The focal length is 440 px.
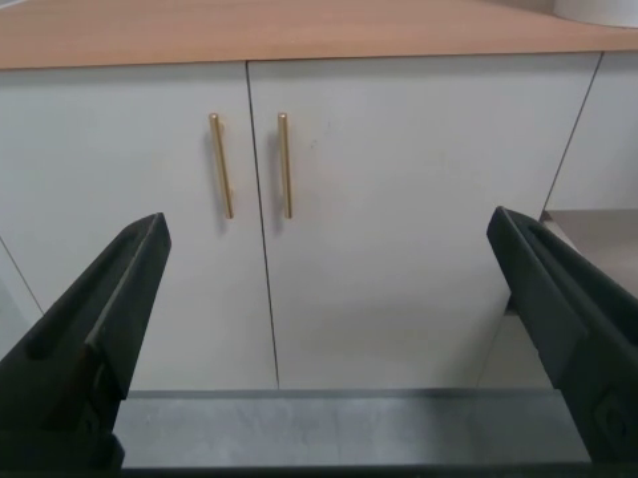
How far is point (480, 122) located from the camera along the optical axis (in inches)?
21.19

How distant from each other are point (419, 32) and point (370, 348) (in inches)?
20.73

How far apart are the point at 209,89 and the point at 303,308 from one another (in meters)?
0.382

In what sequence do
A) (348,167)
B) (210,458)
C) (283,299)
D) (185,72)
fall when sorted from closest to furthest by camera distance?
(185,72), (348,167), (283,299), (210,458)

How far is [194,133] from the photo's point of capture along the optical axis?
1.727ft

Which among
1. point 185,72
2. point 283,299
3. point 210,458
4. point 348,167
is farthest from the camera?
point 210,458

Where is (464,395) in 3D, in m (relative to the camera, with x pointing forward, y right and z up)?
(0.963, 0.321, -0.345)

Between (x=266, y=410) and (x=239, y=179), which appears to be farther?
(x=266, y=410)

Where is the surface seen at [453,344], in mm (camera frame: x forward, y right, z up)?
(796, 245, -193)

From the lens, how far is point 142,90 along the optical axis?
19.35 inches

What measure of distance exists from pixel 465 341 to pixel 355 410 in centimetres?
29.7

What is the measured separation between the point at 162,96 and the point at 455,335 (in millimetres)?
613

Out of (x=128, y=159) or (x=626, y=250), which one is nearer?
(x=128, y=159)

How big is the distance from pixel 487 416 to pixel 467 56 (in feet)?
2.467

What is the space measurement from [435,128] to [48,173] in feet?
1.641

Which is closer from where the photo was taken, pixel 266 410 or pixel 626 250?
pixel 626 250

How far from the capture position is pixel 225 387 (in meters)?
0.845

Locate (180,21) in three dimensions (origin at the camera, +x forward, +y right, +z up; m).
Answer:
(0.578, -0.188, 0.295)

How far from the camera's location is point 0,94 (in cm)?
48.7

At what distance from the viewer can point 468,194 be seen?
601mm

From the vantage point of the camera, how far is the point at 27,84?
1.577 feet

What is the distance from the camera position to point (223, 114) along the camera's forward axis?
515 millimetres

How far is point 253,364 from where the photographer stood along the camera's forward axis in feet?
2.650
